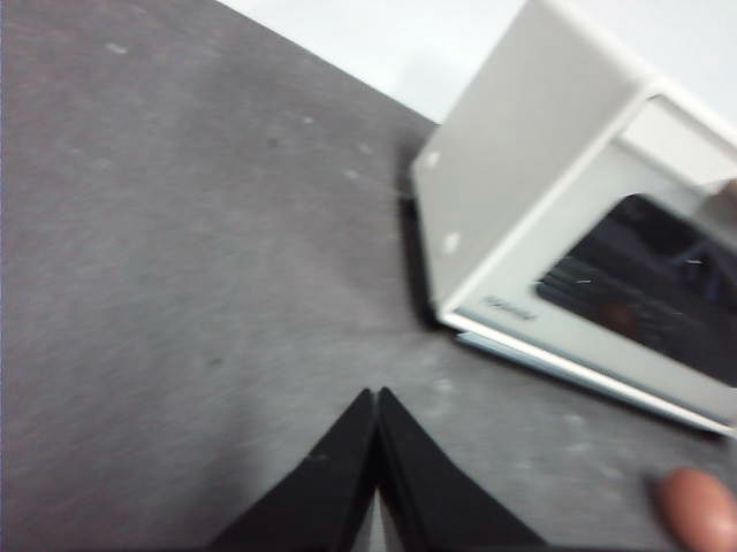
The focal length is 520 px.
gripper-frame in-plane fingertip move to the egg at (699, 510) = Right: 21.4 cm, down: 19.8 cm.
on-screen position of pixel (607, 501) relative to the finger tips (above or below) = Below.
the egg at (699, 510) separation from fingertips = 33.6 cm.
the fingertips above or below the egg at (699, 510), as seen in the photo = Above.
